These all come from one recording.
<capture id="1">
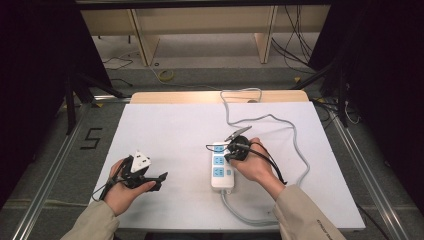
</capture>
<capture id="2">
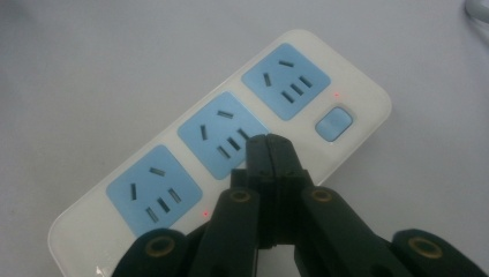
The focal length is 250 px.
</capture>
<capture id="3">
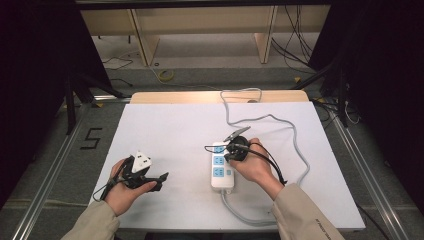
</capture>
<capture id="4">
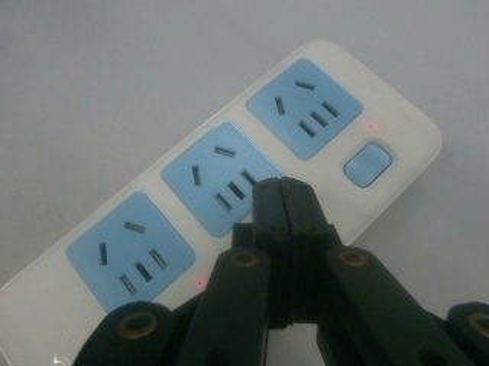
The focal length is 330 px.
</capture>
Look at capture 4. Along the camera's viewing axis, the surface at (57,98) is 17 cm out.
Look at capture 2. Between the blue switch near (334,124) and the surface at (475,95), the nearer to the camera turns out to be the blue switch near (334,124).
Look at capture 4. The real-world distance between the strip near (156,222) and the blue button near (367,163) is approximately 8 cm.
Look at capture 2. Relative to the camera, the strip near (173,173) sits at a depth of 12 cm.
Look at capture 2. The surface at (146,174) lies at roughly 12 cm from the camera.
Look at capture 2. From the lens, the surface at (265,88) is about 13 cm away.
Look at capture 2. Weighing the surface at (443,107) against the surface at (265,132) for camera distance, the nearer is the surface at (265,132).
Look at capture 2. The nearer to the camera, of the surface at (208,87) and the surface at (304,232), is the surface at (304,232).
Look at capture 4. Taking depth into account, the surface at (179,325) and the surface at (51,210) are 12 cm apart.
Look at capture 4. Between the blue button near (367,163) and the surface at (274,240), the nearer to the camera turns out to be the surface at (274,240).
